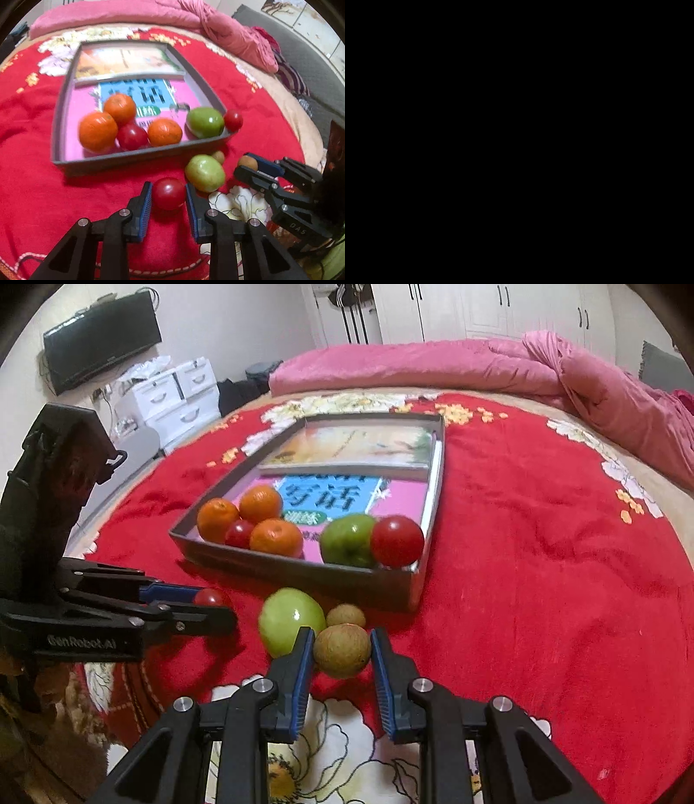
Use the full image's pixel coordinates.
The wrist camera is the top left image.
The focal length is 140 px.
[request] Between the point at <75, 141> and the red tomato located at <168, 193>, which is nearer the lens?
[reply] the red tomato located at <168, 193>
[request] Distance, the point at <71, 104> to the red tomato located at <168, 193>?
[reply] 17.5 centimetres
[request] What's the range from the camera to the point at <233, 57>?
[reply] 54.2 centimetres
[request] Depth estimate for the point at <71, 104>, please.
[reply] 15.5 centimetres
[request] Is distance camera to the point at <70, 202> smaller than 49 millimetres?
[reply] no
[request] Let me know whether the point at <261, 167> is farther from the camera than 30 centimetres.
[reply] no
